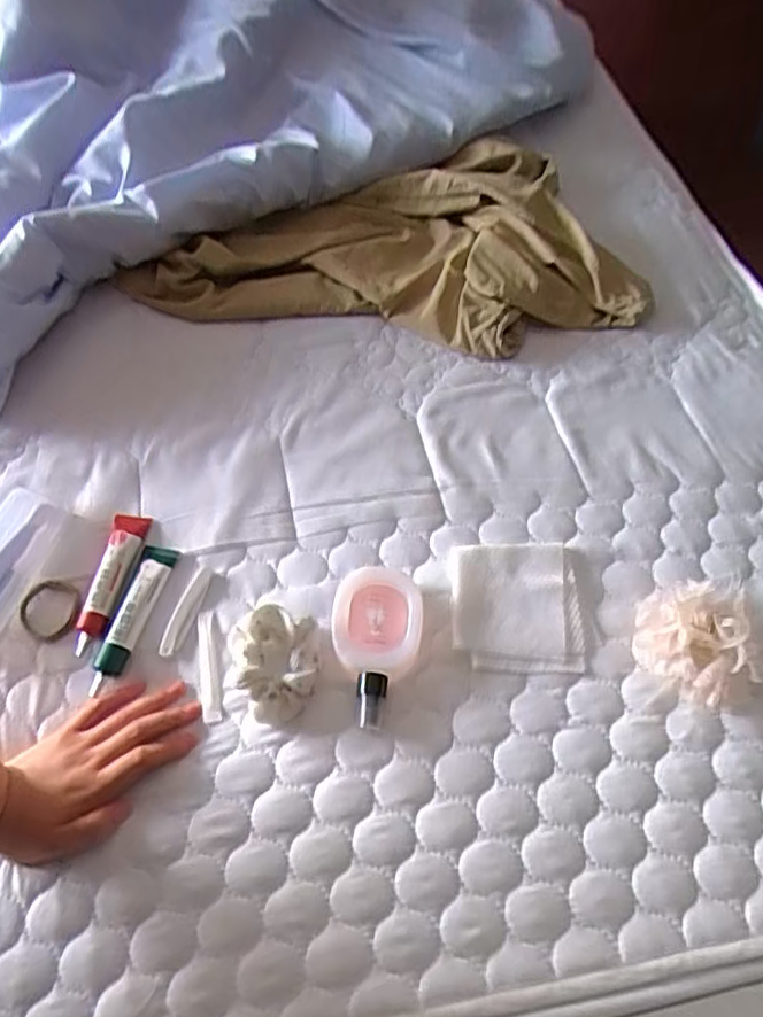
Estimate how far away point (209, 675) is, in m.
0.567
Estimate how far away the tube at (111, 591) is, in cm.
60.2
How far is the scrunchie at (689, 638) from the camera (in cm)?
54.5
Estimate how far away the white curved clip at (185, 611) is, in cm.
59.2
